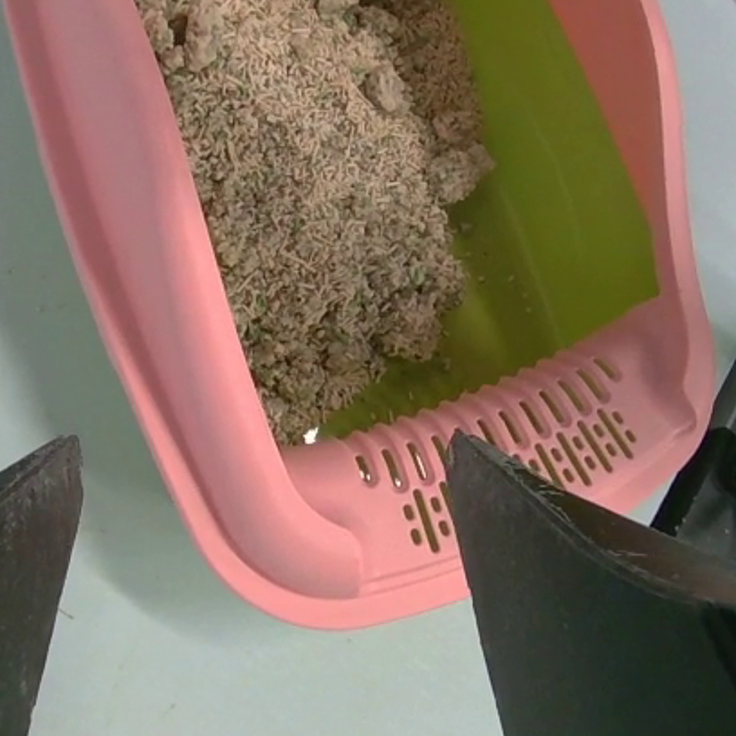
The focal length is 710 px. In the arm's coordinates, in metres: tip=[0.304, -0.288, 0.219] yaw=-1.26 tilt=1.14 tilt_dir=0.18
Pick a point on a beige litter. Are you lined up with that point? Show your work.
Beige litter: at (311, 56)
Spot straight below the gripper: (180, 486)
Gap right in the picture ~ 0.068 m
Gap up in the picture ~ 0.225 m
Picture right, in the arm's axes = (cos(yaw), sin(yaw)) = (cos(-1.26), sin(-1.26)) = (0.306, -0.952)
Picture up, in the arm's axes = (-sin(yaw), cos(yaw)) = (0.952, 0.306)
Move = gap right * picture right + gap up * picture up = 0.068 * (0.306, -0.952) + 0.225 * (0.952, 0.306) = (0.235, 0.004) m
New position = tip + move = (0.304, -0.288) + (0.235, 0.004) = (0.539, -0.284) m
Length of the move = sqrt(0.235**2 + 0.004**2) = 0.235 m
Lined up (within 0.02 m)? 0.235 >= 0.02, so no
